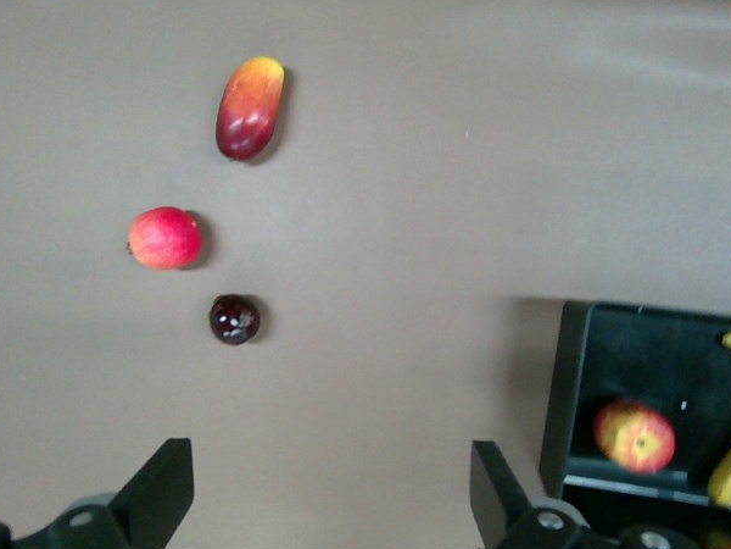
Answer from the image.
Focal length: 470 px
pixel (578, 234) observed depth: 0.548 m
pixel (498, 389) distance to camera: 0.569 m
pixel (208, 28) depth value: 0.579 m
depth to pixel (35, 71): 0.605 m
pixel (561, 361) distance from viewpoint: 0.533 m
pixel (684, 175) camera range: 0.533 m
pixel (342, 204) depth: 0.574 m
